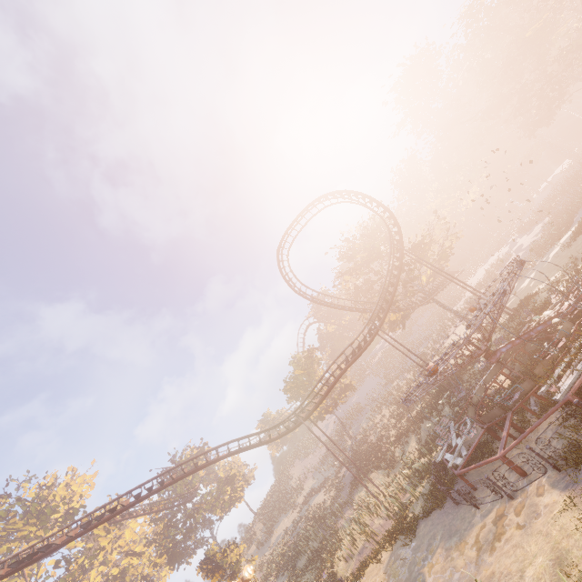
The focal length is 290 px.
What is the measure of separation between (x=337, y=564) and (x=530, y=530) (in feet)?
62.5

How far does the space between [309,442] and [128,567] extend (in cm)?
3820

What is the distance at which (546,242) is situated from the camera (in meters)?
37.6

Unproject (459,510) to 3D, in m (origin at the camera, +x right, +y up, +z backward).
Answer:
(7.20, -9.37, -12.41)

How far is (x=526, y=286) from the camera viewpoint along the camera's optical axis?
3034 cm

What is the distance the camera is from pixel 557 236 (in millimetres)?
31906

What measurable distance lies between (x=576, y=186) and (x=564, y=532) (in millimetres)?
53660

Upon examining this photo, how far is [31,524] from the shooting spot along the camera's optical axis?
40.0 meters

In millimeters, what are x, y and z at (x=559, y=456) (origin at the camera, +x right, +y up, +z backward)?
(8484, -5240, -9188)

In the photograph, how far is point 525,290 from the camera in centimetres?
2948

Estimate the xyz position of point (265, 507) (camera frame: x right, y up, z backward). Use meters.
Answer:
(-4.79, -41.57, -55.78)

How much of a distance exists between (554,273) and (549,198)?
3508 centimetres

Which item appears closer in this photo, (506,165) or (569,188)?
(569,188)

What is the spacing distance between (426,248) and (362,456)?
27.4 metres

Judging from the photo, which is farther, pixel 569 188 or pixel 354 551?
pixel 569 188

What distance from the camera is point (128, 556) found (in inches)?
1682

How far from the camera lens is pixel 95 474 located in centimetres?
5197

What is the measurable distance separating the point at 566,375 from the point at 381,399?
4015 cm

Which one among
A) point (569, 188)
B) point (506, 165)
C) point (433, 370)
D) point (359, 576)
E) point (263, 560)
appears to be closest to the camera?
point (433, 370)

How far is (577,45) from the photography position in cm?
4378

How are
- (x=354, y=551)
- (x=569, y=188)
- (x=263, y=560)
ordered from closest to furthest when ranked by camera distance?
1. (x=354, y=551)
2. (x=263, y=560)
3. (x=569, y=188)

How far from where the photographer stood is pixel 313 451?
60.7 meters

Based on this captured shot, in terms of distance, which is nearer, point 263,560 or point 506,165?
point 263,560
